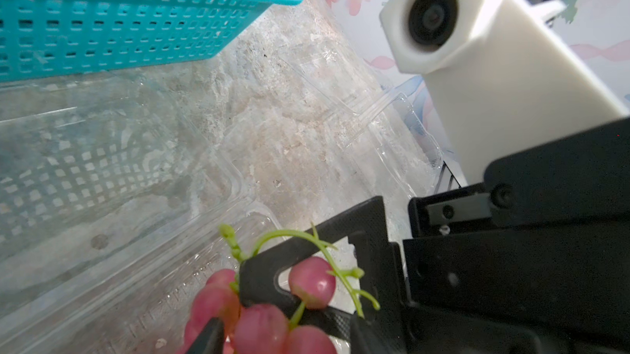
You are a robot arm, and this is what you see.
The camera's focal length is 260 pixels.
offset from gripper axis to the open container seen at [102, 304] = 11 cm left and 4 cm down.
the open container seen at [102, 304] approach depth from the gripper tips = 4 cm.
